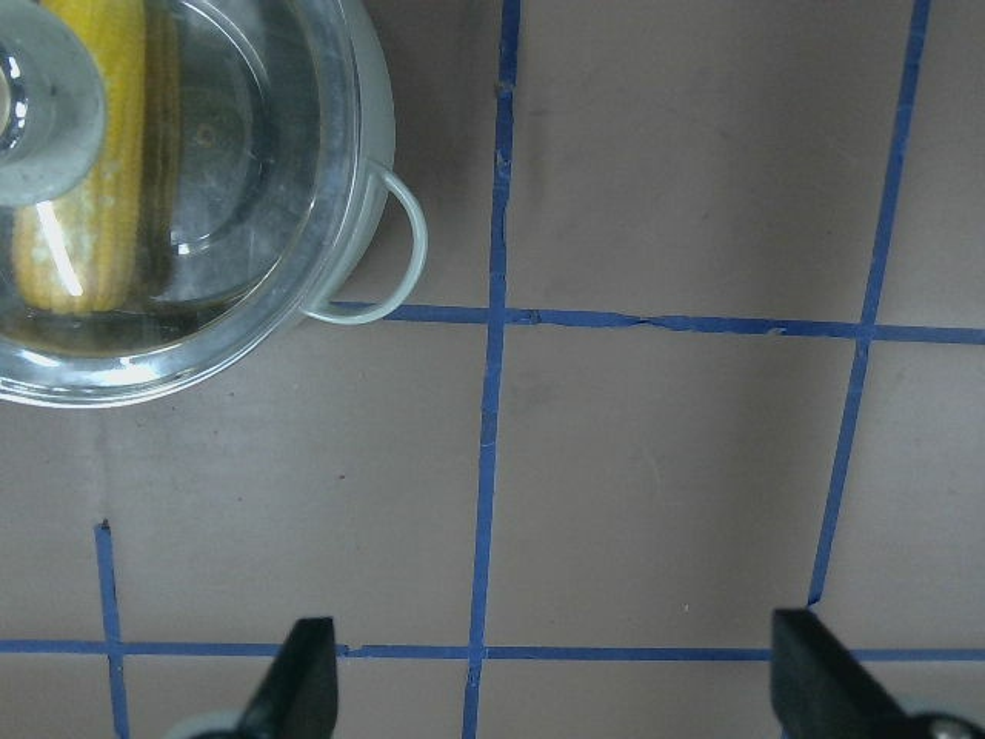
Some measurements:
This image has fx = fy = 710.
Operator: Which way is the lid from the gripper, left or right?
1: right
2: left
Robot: 2: left
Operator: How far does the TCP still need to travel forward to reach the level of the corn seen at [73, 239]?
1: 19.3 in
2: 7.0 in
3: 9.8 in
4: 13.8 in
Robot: 2: 7.0 in
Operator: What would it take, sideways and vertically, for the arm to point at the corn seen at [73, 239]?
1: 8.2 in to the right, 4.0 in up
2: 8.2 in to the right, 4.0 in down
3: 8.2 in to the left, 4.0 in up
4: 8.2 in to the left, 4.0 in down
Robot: 3: 8.2 in to the left, 4.0 in up
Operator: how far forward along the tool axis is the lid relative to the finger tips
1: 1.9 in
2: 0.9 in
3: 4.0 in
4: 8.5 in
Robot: 4: 8.5 in
